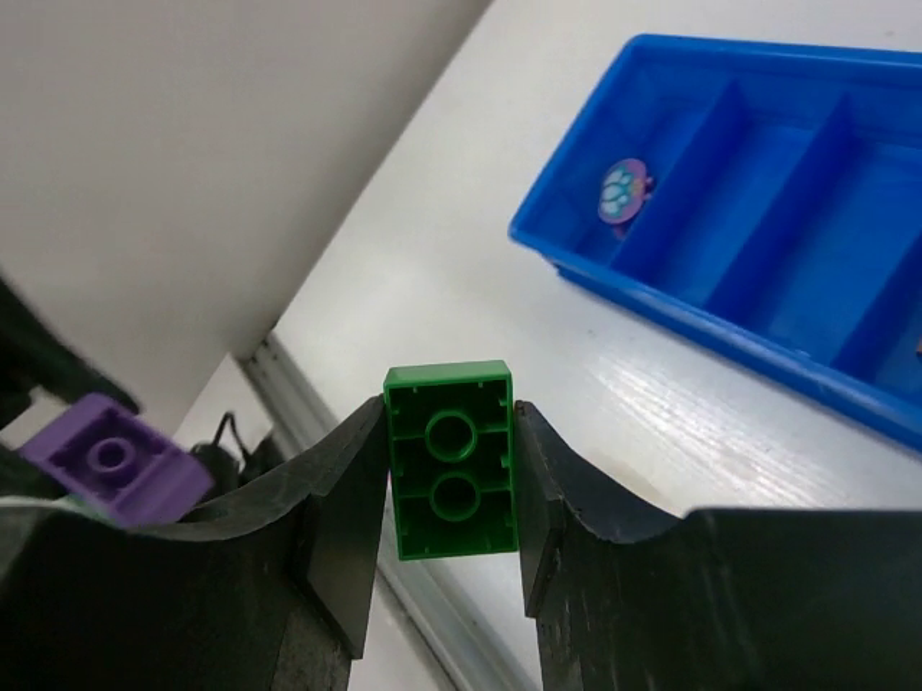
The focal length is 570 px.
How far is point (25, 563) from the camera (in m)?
0.033
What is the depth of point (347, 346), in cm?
68.5
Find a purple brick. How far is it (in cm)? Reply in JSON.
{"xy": [97, 449], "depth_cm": 20.7}
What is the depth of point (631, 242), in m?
0.429
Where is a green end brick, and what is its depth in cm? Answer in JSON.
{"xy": [450, 411], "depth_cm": 13.7}
